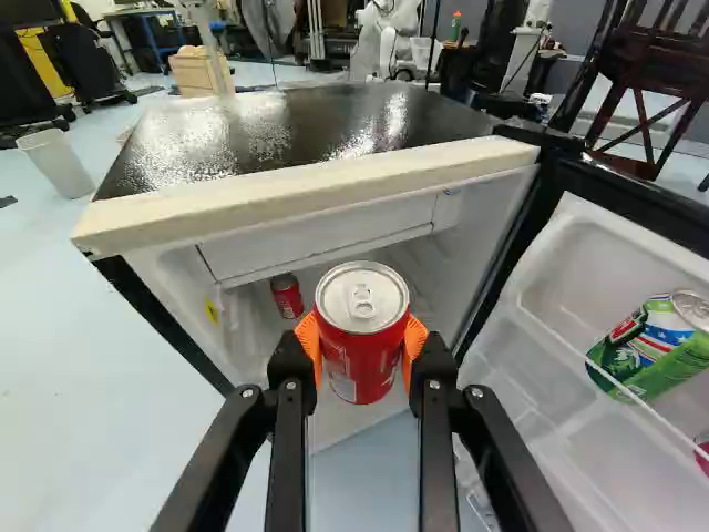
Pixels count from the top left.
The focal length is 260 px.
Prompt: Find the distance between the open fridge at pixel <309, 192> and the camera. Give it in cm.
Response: 22.3 cm

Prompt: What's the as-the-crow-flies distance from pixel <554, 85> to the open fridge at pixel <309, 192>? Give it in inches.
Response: 127.7 in

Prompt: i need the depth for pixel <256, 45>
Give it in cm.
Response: 614.7 cm

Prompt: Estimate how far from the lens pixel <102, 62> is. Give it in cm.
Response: 311.4 cm

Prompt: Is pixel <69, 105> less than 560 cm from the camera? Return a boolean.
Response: True

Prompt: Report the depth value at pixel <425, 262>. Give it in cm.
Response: 59.9 cm

